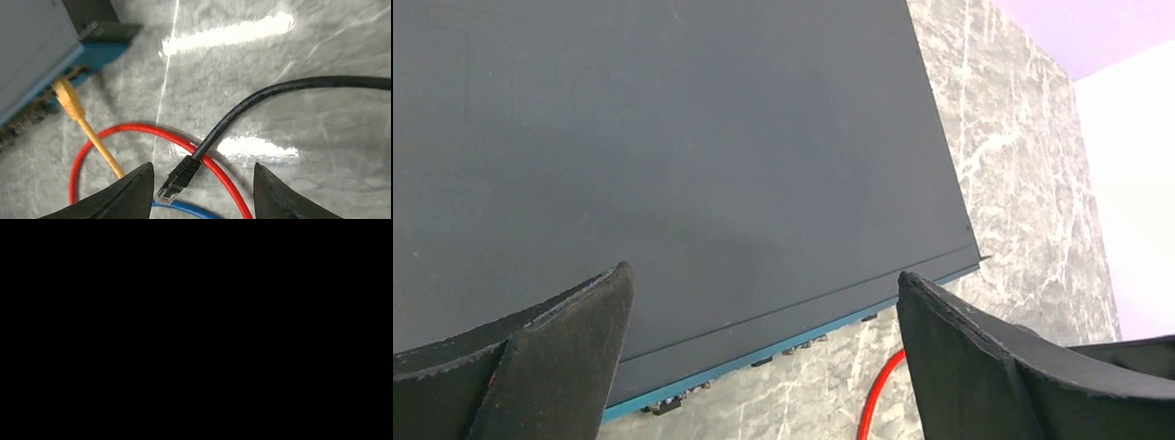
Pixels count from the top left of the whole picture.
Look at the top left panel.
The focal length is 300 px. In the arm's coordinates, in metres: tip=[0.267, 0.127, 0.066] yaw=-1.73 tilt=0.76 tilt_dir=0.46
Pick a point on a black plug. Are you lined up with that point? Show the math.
Black plug: pixel (177, 180)
Going straight down, the gripper lands at: (247, 140)
Offset right in the picture ≈ -0.042 m
Offset up in the picture ≈ -0.028 m
Picture right, in the arm's axes = (cos(yaw), sin(yaw)) = (cos(-1.73), sin(-1.73)) = (-0.159, -0.987)
Picture up, in the arm's axes = (-sin(yaw), cos(yaw)) = (0.987, -0.159)
Move = offset right · picture right + offset up · picture up = -0.042 · (-0.159, -0.987) + (-0.028) · (0.987, -0.159) = (-0.021, 0.046) m
New position = tip + move = (0.267, 0.127) + (-0.021, 0.046) = (0.246, 0.173) m
Length of the move = √((-0.021)² + 0.046²) = 0.051 m
Lined up (within 0.02 m)? 0.051 ≥ 0.02, so no
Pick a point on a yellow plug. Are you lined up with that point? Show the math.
Yellow plug: pixel (69, 100)
Going straight down, the gripper lands at: (247, 140)
Offset right in the picture ≈ -0.128 m
Offset up in the picture ≈ 0.023 m
Picture right, in the arm's axes = (cos(yaw), sin(yaw)) = (cos(-1.73), sin(-1.73)) = (-0.159, -0.987)
Picture up, in the arm's axes = (-sin(yaw), cos(yaw)) = (0.987, -0.159)
Move = offset right · picture right + offset up · picture up = -0.128 · (-0.159, -0.987) + 0.023 · (0.987, -0.159) = (0.043, 0.123) m
New position = tip + move = (0.267, 0.127) + (0.043, 0.123) = (0.310, 0.250) m
Length of the move = √(0.043² + 0.123²) = 0.130 m
Lined up (within 0.02 m)? 0.130 ≥ 0.02, so no
